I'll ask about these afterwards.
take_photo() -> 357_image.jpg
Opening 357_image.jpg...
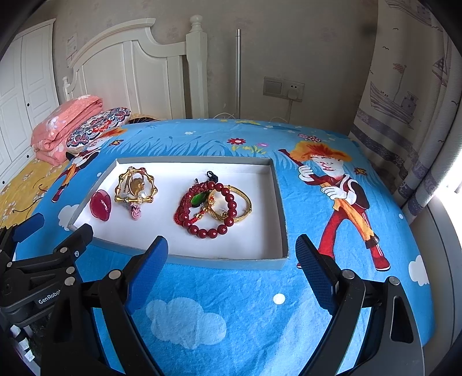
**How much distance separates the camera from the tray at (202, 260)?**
Close to 16.3 centimetres.

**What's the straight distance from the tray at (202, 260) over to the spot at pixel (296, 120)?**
approx 76.9 centimetres

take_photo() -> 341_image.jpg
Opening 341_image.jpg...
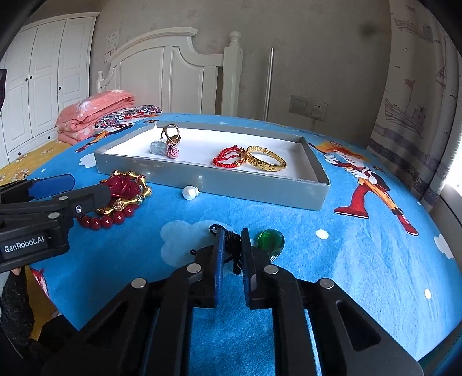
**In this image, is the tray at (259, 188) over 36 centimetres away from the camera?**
Nope.

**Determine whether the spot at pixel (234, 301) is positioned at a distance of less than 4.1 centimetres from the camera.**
Nope.

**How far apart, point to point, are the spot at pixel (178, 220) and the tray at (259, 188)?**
They're about 8.1 centimetres apart.

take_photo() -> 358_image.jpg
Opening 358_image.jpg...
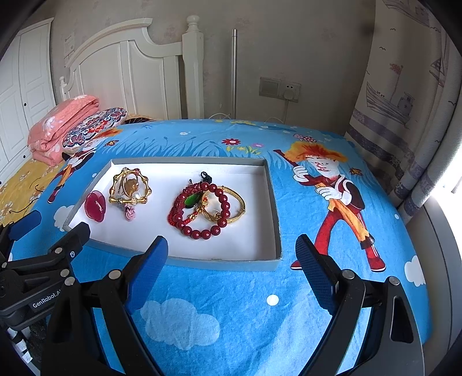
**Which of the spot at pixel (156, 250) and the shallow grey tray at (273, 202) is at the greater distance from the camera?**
That's the shallow grey tray at (273, 202).

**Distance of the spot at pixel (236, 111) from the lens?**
It's about 79.1 centimetres away.

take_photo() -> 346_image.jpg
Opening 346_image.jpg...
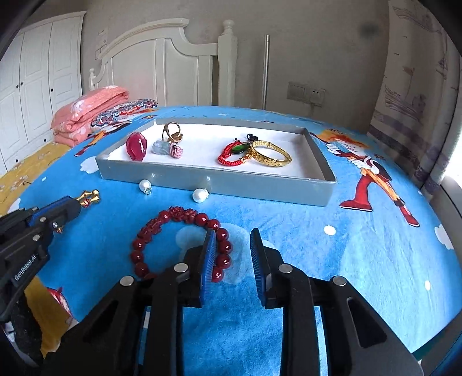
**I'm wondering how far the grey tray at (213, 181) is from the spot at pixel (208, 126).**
They're about 17.6 centimetres apart.

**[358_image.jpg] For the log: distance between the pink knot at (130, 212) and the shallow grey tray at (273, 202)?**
Roughly 19.3 centimetres.

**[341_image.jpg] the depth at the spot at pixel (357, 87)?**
Roughly 56.2 centimetres from the viewpoint.

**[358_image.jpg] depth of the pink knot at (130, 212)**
Estimated at 21.5 centimetres.

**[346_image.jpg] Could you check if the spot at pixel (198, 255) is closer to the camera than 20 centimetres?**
Yep.

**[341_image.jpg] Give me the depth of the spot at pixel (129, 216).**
Approximately 14.3 centimetres.

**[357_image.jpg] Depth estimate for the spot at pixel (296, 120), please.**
Approximately 73.9 centimetres.

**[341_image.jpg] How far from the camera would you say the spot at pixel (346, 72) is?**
55.3 centimetres from the camera.

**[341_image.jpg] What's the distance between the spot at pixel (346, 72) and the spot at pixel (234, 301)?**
~92.0 centimetres

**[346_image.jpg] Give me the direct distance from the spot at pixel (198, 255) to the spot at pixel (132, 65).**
About 138.7 centimetres apart.

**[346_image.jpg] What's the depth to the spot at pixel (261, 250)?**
That's 9.4 centimetres.

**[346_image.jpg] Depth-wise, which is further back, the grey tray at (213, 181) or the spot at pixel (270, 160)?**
The spot at pixel (270, 160) is the more distant one.

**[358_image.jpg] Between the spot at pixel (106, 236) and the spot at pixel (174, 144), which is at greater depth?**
Looks like the spot at pixel (174, 144).

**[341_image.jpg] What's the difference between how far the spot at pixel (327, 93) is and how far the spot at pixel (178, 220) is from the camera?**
That's about 49.9 centimetres.

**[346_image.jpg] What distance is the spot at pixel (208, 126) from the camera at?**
The camera is 31.2 centimetres from the spot at pixel (208, 126).

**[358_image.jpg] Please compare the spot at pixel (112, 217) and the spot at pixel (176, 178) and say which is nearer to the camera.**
The spot at pixel (112, 217) is closer.

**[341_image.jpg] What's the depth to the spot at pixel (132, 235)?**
12.8 centimetres, roughly.

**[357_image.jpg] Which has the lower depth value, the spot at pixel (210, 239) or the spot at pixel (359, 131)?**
Going with the spot at pixel (210, 239).

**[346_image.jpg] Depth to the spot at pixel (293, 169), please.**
Approximately 22.8 centimetres.

